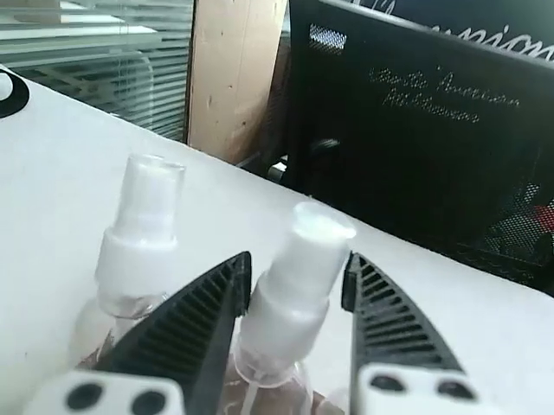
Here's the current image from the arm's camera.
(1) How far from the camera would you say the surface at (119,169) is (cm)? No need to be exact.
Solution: 39 cm.
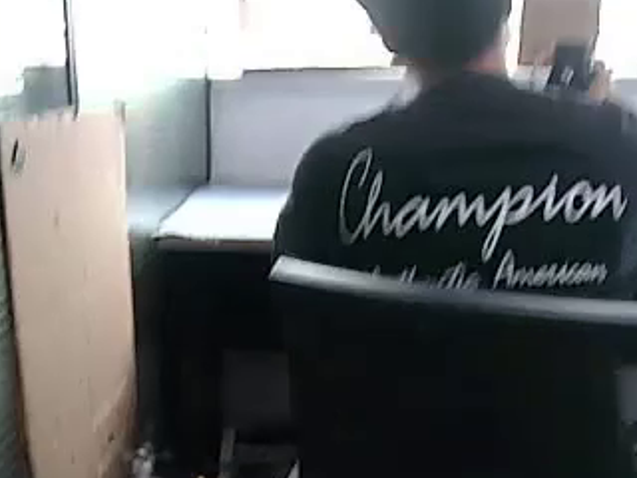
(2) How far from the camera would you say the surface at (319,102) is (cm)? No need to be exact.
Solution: 235 cm.
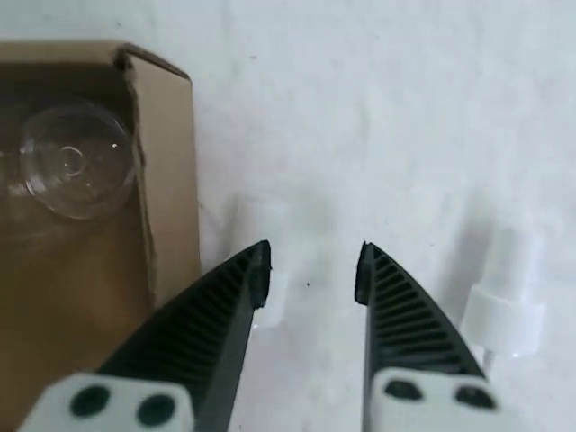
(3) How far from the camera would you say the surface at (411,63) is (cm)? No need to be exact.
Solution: 16 cm.
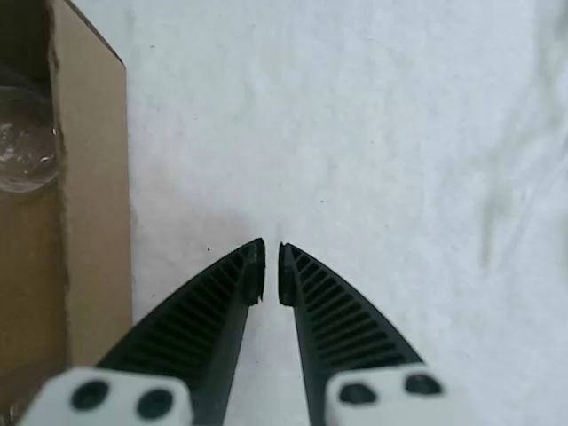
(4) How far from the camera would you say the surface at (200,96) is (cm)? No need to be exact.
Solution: 16 cm.
